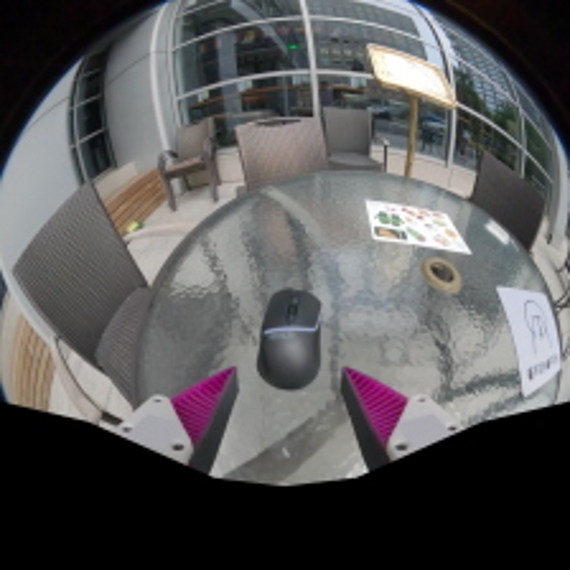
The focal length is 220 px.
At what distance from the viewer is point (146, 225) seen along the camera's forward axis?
2172 mm

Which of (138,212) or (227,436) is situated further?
(138,212)

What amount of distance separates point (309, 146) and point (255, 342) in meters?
1.187

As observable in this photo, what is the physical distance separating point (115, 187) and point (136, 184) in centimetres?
45.4

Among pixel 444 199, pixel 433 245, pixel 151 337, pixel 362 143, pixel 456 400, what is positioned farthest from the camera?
pixel 362 143

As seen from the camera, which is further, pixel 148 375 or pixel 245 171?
pixel 245 171

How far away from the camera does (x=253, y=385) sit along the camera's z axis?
0.209 metres

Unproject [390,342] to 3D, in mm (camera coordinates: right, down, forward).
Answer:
(119, 65, 226)

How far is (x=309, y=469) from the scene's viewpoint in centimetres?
14.4

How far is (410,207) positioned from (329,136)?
6.545 feet

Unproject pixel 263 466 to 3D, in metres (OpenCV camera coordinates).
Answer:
(-0.020, 0.165, 0.148)

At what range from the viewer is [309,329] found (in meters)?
0.210

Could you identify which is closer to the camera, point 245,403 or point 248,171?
point 245,403

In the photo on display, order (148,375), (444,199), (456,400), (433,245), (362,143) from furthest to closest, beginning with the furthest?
(362,143), (444,199), (433,245), (148,375), (456,400)

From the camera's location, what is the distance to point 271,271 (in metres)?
0.322

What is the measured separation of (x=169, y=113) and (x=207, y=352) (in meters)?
3.112

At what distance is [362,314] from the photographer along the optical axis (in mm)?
256

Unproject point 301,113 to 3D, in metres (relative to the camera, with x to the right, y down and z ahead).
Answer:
(0.190, -2.036, 2.058)

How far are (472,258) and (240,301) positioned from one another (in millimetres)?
418

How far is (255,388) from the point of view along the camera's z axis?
0.676 feet

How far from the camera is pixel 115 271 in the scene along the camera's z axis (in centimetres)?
71.1

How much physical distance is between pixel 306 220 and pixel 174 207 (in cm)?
237.7

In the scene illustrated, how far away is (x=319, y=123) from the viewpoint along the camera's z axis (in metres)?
1.014
